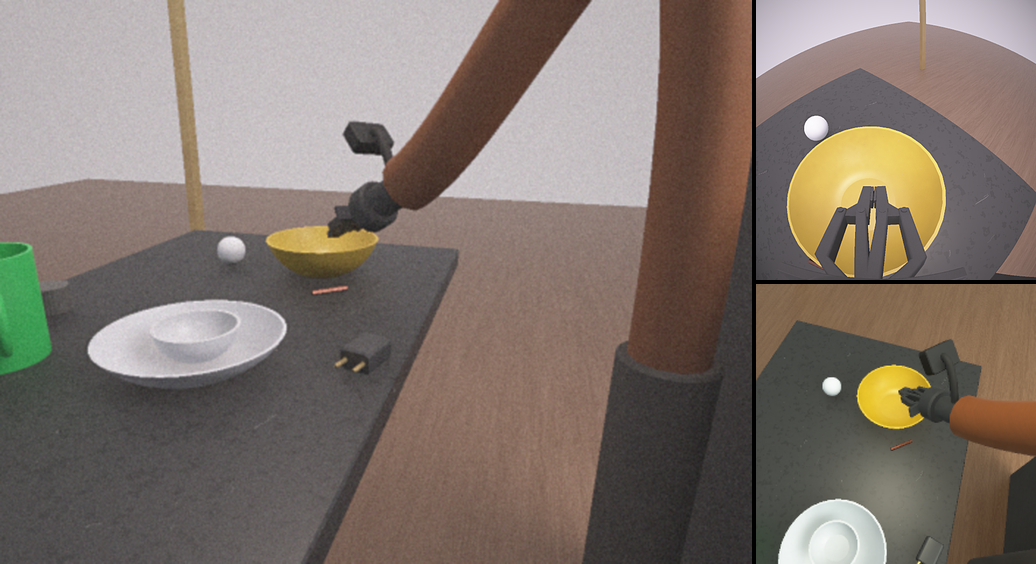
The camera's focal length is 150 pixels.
Prompt: Which has the larger depth value, the point at (797, 245) or the point at (870, 109)? Tell me briefly.
Response: The point at (870, 109) is the more distant one.

Prompt: Taking the point at (982, 187) as the reference, how far behind it is the ball at (816, 128) in depth? I need it in cm. Tell me briefly.
Response: 3.5 cm behind.

Prompt: Can you tell how far the bowl at (844, 181) is from the camera? I need it in cm. Tell me briefly.
Response: Depth: 18.6 cm.

Prompt: Compare the depth of the point at (825, 164) and the point at (902, 101); which is closer to the camera? Tell me briefly.
Response: The point at (825, 164) is in front.

Prompt: Determine whether the point at (820, 112) or the point at (842, 79) is closer to the camera. Tell me briefly.
Response: The point at (820, 112) is the nearer one.

